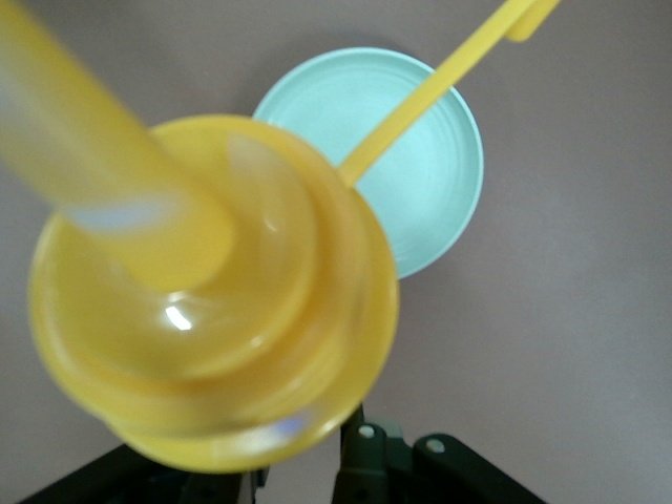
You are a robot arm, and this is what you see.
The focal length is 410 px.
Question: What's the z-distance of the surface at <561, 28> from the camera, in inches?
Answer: Roughly 12 in.

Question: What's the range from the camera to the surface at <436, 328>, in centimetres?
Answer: Roughly 44 cm.

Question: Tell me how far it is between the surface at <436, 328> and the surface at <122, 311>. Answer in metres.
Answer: Roughly 0.40 m.

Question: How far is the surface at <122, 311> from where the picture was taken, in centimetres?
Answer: Roughly 7 cm.

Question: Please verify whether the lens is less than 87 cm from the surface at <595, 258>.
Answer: Yes.

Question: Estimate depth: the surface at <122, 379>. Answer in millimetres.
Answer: Roughly 63 mm.

